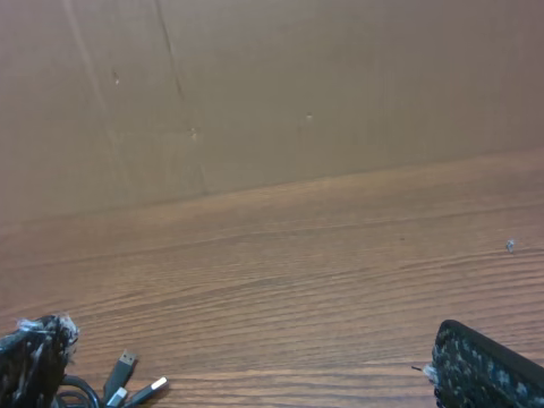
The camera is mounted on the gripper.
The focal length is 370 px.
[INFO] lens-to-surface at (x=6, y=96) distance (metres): 0.59
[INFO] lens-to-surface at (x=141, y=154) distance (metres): 0.63
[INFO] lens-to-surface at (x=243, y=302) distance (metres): 0.38
